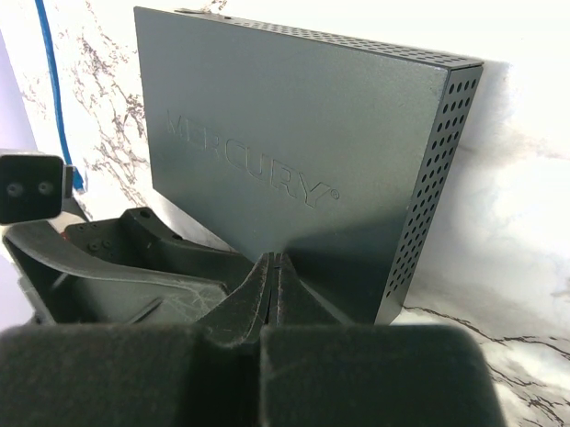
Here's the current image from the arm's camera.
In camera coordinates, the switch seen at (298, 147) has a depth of 12.4 cm.
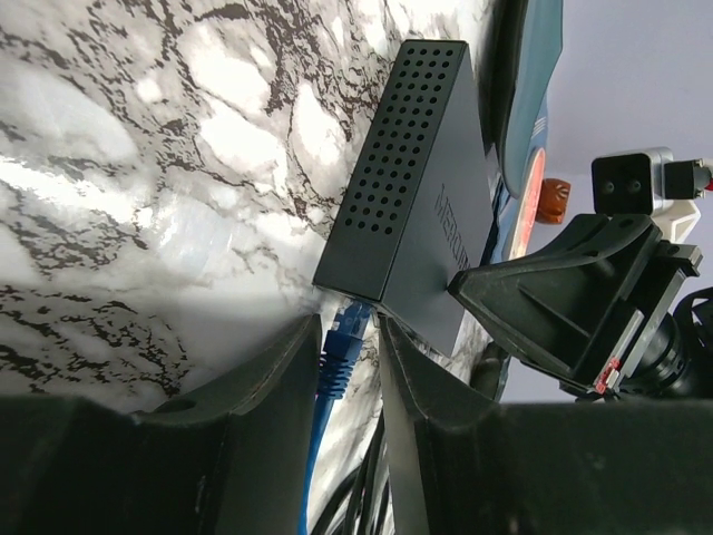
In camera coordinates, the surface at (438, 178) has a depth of 16.2 cm.
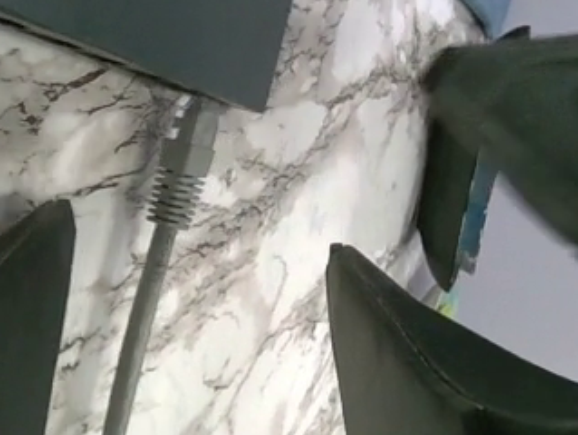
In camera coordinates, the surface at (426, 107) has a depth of 48.6 cm.
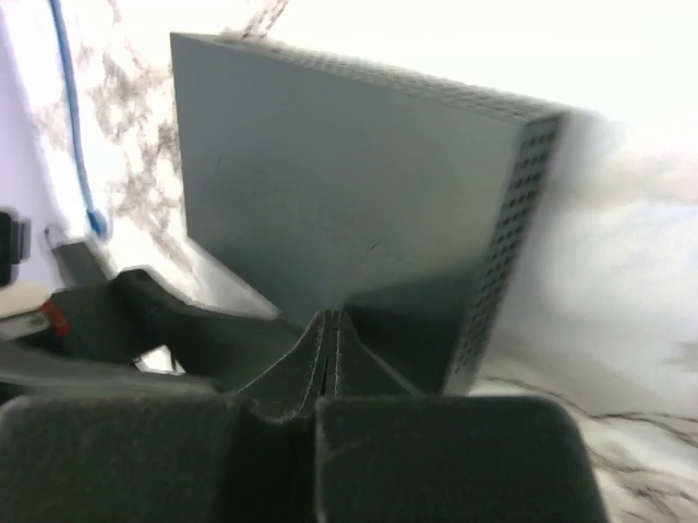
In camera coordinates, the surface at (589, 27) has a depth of 9.7 cm.
